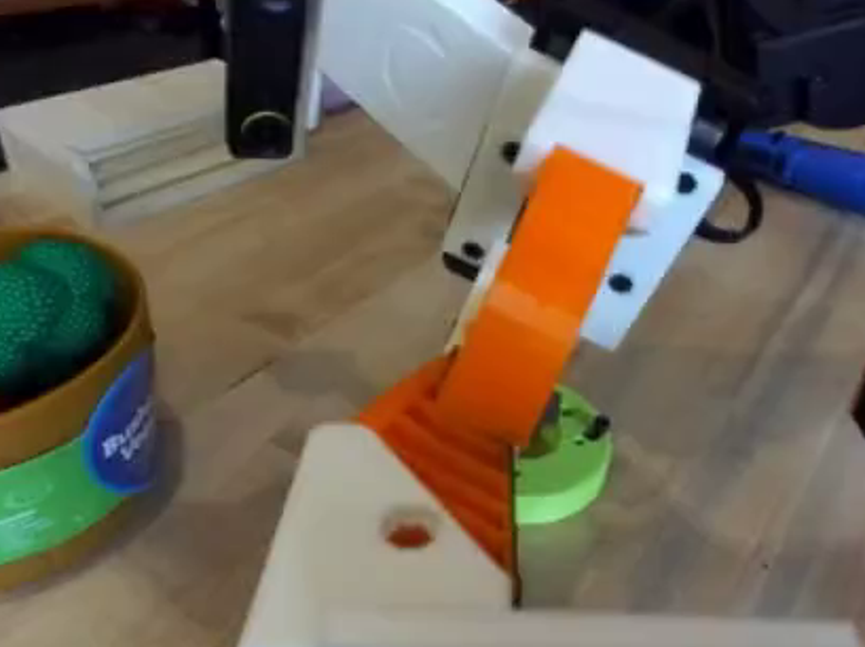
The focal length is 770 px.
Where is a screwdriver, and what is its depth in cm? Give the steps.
Location: (847, 178)
Edge pixels: (829, 204), (842, 149)
Apparent span = sqrt((842 - 829)^2 + (204 - 149)^2) = 57 px
Real span: about 4.6 cm
Distance from the camera = focal length * real span / apparent span = 770 * 4.6 / 57 = 62.1 cm
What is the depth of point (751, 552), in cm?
35.9
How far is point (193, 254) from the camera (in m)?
0.515
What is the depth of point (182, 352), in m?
0.437
